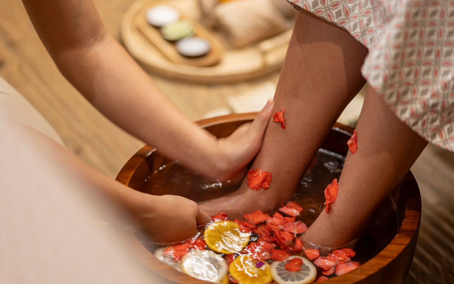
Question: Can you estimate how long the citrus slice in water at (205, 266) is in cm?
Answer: Roughly 5.3 centimetres.

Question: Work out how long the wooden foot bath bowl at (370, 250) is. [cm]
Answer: Roughly 35.4 centimetres.

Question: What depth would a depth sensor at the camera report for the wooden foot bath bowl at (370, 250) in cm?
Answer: Roughly 74.6 centimetres.

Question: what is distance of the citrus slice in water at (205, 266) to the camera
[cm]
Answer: Roughly 73.0 centimetres.

